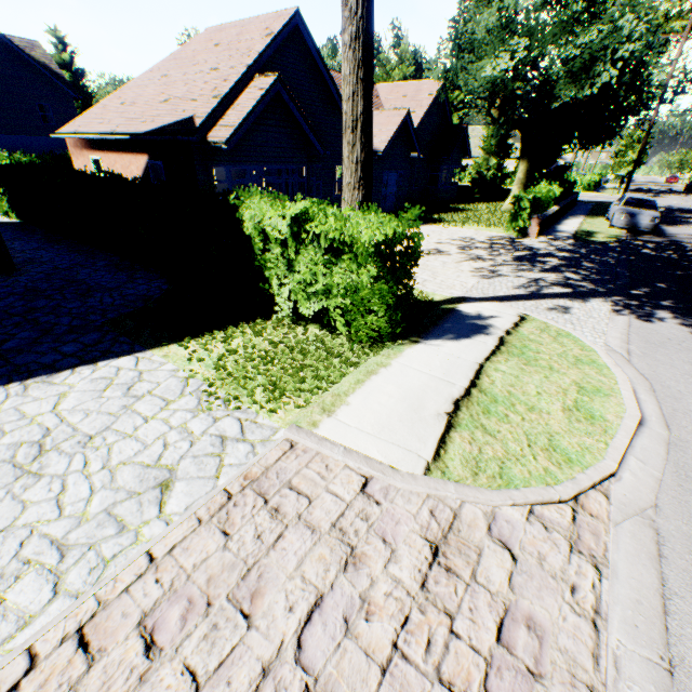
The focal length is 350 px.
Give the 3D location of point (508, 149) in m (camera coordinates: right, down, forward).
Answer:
(13.93, -16.80, 29.62)

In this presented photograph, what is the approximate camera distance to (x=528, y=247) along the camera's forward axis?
1409cm

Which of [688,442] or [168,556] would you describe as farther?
[688,442]

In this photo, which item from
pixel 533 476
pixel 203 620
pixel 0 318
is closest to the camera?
pixel 203 620

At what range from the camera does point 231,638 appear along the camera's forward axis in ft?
7.94

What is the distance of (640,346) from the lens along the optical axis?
6.63 m

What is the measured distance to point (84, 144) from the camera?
16062 millimetres

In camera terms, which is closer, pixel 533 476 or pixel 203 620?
pixel 203 620

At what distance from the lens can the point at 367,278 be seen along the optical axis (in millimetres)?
5555

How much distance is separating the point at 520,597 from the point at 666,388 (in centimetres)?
471

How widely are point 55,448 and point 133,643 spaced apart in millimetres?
2560

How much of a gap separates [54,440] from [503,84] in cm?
2387

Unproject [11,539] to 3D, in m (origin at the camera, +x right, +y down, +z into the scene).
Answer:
(-2.92, 1.68, 3.02)

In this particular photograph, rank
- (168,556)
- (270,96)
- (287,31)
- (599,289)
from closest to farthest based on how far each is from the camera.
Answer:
(168,556) < (599,289) < (270,96) < (287,31)

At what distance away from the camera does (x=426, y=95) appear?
78.3 ft

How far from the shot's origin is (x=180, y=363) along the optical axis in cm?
557

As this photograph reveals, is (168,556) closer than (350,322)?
Yes

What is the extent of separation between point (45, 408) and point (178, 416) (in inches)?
69.6

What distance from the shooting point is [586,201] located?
103ft

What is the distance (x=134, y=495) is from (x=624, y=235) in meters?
21.7

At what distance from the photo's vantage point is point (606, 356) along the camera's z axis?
6.07 m

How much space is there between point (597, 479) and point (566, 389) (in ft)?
5.70

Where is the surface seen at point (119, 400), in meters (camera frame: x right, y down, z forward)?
(-3.08, 0.74, 4.71)
